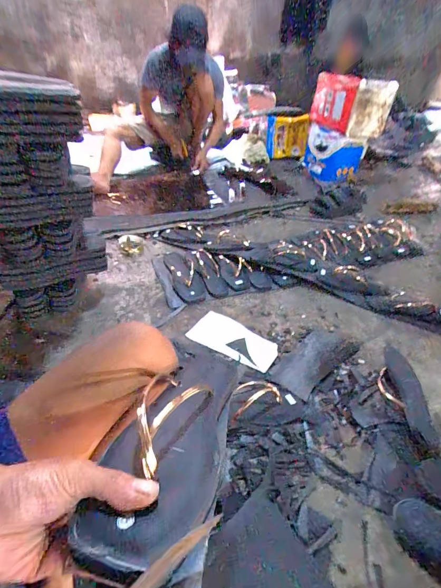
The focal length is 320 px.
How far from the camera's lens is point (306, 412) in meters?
0.680

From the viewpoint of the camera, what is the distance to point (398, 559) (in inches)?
19.20

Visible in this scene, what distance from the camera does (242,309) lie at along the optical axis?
3.160ft

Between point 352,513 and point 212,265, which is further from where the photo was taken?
point 212,265

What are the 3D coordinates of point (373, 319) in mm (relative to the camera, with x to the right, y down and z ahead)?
(455, 75, 945)

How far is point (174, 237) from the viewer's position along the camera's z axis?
124.2cm

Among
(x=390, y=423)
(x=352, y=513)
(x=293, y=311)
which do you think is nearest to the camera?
(x=352, y=513)

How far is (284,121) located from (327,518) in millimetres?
1766

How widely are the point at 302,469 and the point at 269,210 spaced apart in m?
1.085

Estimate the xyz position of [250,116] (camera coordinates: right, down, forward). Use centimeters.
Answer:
(16.8, -99.7, 178.8)

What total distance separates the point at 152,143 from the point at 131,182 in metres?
0.276

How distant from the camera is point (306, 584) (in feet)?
1.463

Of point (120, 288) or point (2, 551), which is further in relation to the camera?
point (120, 288)

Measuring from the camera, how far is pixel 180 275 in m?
1.024

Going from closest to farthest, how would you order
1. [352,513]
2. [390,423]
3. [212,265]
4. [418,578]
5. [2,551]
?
[2,551] < [418,578] < [352,513] < [390,423] < [212,265]

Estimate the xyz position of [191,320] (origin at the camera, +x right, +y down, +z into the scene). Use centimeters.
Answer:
(-8.4, 7.6, 90.7)

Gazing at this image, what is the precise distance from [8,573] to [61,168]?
2.360 feet

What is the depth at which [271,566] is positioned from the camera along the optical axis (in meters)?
0.453

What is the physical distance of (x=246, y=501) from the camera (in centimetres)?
51.1

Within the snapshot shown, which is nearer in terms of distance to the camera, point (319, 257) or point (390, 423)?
point (390, 423)

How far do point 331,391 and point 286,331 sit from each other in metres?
0.218

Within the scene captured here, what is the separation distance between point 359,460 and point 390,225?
103.0 cm

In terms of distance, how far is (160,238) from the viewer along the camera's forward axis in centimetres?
123.7
